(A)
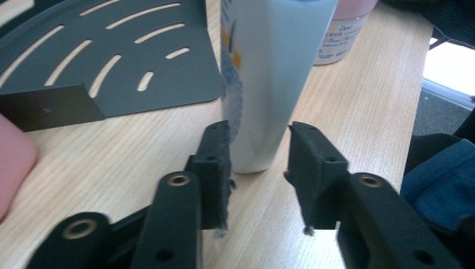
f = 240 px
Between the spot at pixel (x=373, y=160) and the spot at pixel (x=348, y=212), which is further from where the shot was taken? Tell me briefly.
The spot at pixel (x=373, y=160).

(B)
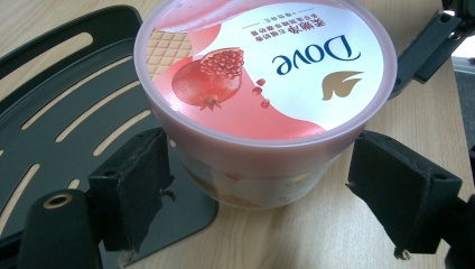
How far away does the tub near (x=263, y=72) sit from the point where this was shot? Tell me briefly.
75 millimetres.

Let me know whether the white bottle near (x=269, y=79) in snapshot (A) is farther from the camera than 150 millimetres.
no

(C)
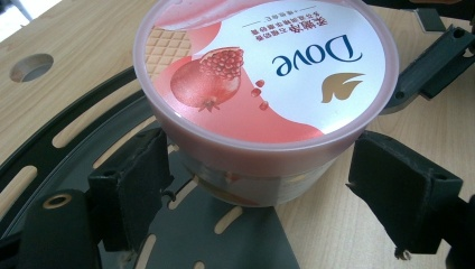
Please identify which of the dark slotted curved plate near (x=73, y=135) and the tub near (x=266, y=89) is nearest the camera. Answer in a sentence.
The tub is closer to the camera.

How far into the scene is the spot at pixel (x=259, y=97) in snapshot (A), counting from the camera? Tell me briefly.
Close to 100 millimetres.

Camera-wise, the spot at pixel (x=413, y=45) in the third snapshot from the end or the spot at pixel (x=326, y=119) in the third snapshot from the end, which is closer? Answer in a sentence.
That would be the spot at pixel (x=326, y=119) in the third snapshot from the end.

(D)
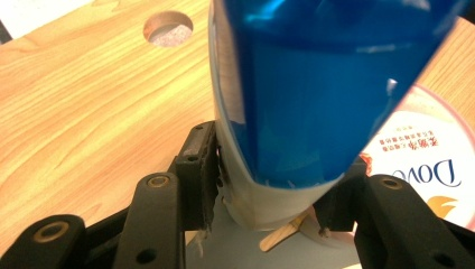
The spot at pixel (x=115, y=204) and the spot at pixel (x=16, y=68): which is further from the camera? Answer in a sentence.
The spot at pixel (x=16, y=68) is the farther one.

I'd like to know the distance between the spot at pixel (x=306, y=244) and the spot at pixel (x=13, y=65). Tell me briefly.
294 millimetres or so.

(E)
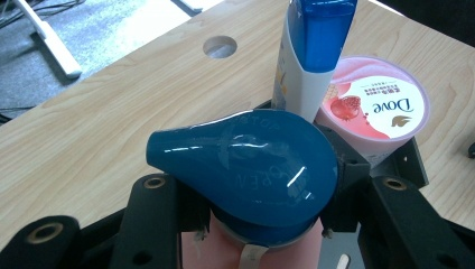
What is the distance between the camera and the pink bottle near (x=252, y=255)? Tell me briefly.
79 millimetres or so.

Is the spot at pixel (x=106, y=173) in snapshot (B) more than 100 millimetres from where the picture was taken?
no

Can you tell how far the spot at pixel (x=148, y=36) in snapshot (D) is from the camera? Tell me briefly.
Roughly 245 millimetres from the viewpoint.

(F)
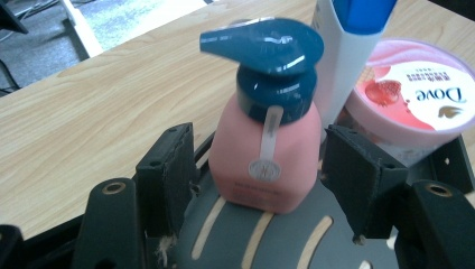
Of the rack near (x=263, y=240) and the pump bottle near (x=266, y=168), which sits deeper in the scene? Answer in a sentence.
The rack lies farther out.

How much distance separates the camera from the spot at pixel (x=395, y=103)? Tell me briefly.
173 millimetres or so.

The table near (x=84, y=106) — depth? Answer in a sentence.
It's roughly 275 millimetres from the lens.

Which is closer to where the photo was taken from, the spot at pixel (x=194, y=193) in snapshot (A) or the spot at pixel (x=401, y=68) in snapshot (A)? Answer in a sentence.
The spot at pixel (x=194, y=193) in snapshot (A) is nearer.

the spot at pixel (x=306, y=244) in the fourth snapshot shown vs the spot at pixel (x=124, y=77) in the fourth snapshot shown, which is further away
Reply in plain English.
The spot at pixel (x=124, y=77) in the fourth snapshot shown, by depth.

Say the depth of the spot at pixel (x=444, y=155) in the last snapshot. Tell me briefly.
205 millimetres.

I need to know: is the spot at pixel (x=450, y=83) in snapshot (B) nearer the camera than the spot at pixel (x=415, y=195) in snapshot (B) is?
no

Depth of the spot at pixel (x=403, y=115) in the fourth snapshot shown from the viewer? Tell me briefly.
About 129 millimetres from the camera.

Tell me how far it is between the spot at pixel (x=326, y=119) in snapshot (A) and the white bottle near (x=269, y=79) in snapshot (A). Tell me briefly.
Close to 133 millimetres.

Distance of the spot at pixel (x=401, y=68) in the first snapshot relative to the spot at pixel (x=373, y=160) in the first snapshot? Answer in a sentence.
I get 124 millimetres.

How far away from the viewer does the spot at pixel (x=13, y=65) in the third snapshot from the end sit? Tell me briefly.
Roughly 221 millimetres.

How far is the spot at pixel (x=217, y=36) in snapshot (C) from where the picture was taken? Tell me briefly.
Looks like 82 millimetres.

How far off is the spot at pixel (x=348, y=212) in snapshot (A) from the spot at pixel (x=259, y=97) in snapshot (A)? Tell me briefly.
roughly 53 millimetres

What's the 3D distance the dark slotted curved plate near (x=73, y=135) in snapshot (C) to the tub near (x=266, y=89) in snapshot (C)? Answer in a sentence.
I'd say 214 millimetres.

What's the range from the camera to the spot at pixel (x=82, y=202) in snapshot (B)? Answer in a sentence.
I'd say 62 millimetres.

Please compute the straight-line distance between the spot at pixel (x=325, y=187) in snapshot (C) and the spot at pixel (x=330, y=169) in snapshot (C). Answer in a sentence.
I get 16 millimetres.

